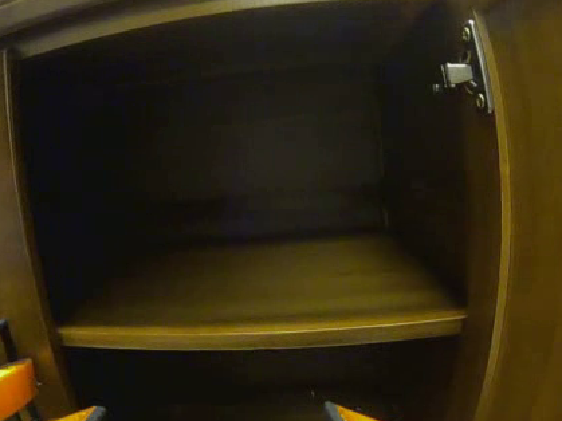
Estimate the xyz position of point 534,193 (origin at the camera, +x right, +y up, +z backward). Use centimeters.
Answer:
(11.4, 1.0, -16.7)

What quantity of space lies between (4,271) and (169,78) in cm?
35.8

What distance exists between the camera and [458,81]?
20.5 centimetres

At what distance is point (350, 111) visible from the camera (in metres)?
0.546

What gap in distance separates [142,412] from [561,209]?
0.610m

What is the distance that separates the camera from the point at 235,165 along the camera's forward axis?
1.820 ft

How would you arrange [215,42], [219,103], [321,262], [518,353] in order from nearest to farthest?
[518,353] < [215,42] < [321,262] < [219,103]

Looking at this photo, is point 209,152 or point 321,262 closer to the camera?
point 321,262

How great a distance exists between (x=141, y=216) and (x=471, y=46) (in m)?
0.487

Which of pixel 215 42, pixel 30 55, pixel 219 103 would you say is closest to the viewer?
pixel 30 55

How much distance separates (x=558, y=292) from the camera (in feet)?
0.491

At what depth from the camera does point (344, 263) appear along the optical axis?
0.385 meters

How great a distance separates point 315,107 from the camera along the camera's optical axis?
1.783 ft

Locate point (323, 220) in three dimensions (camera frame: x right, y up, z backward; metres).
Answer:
(0.057, -0.015, -0.566)

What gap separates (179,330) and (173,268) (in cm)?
16.3

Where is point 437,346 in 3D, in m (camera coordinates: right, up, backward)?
(0.129, -0.119, -0.312)

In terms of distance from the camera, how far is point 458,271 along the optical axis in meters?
0.264

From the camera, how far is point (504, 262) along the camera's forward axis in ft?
0.632

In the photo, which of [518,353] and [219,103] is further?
[219,103]

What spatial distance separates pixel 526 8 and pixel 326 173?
42.4cm

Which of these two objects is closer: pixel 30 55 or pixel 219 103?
pixel 30 55

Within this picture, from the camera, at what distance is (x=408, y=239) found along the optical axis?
1.404ft

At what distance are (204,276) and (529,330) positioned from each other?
275 mm
